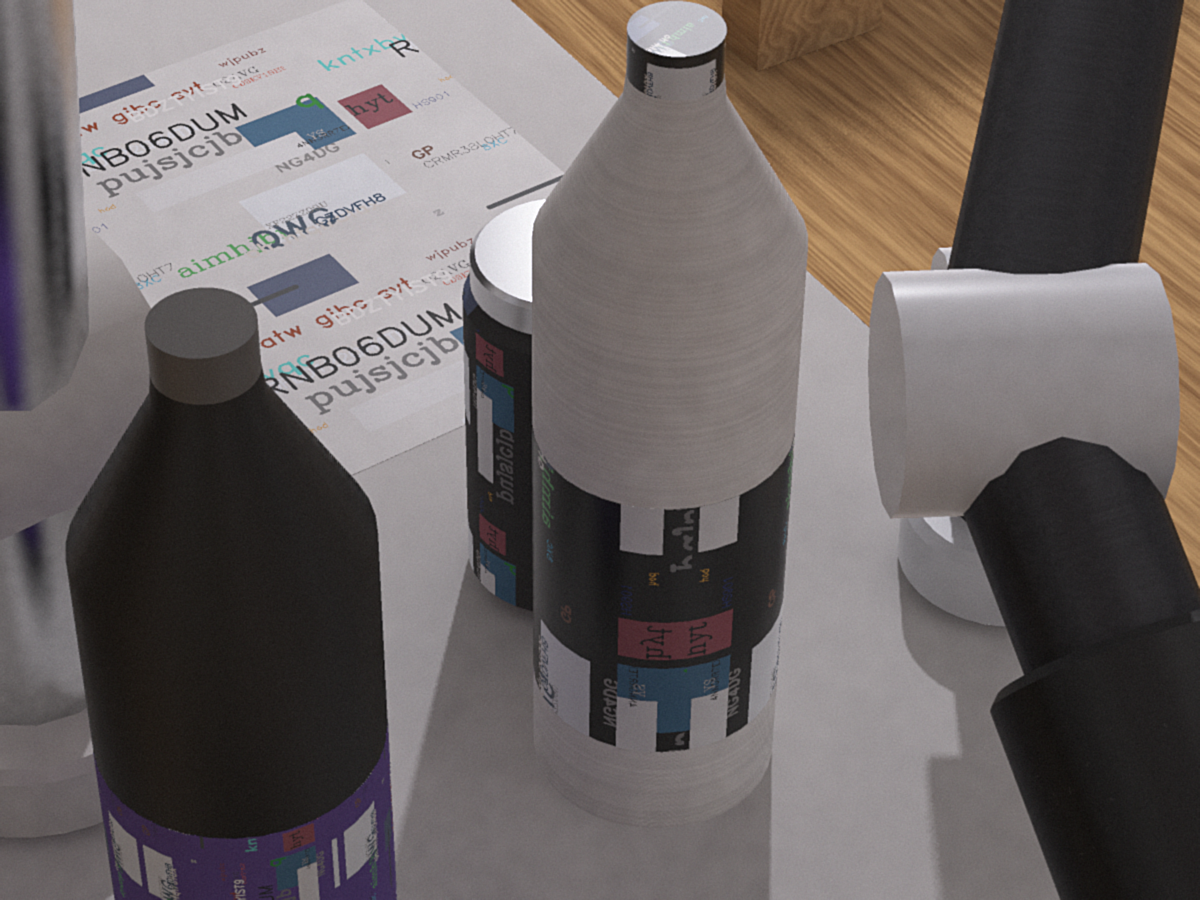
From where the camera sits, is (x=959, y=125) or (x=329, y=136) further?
(x=959, y=125)

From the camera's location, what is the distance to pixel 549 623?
3.436ft

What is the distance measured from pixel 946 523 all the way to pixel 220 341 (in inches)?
16.90

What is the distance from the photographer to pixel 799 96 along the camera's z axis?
2.679 m

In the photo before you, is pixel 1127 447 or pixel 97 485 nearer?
pixel 1127 447

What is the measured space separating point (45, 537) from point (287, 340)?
0.285 m

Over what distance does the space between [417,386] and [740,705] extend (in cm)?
26.9

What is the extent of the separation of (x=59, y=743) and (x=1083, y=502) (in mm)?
464

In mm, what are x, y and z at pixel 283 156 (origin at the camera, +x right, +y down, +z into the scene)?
(-145, -134, 1387)

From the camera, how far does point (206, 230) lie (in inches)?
52.95

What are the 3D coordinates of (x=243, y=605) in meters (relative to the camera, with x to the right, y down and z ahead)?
(-0.097, 0.042, 0.822)

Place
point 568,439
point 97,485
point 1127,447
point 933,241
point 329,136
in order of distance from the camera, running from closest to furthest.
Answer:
1. point 1127,447
2. point 97,485
3. point 568,439
4. point 329,136
5. point 933,241

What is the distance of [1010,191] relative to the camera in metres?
0.767

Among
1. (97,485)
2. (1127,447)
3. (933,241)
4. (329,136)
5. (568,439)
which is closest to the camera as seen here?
(1127,447)

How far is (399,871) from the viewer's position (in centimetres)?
106.9

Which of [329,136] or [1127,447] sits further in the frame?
[329,136]

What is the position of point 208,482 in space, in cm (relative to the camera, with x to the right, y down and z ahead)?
(-10.5, 0.9, 81.3)

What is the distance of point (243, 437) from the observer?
2.668 ft

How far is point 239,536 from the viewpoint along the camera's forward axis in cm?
81.8

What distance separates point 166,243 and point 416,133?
0.136 m

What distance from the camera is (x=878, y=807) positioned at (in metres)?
1.094

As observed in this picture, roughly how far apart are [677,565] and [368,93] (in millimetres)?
492

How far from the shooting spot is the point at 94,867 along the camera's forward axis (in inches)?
42.07
